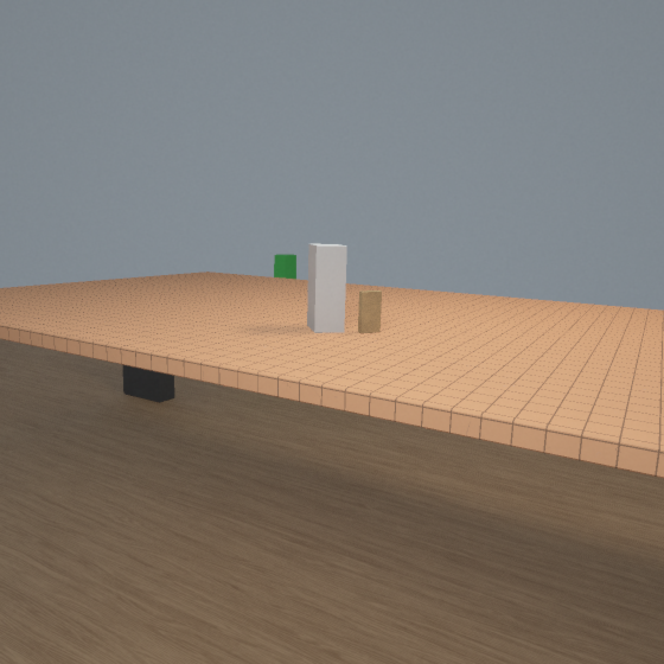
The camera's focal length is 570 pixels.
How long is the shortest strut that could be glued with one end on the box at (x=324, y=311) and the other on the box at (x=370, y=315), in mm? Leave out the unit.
27
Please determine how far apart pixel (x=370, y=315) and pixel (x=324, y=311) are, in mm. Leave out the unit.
89
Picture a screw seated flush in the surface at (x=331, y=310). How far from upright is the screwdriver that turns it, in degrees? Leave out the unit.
90
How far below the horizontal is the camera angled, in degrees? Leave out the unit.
11
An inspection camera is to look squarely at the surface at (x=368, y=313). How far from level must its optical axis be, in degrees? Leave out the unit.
0
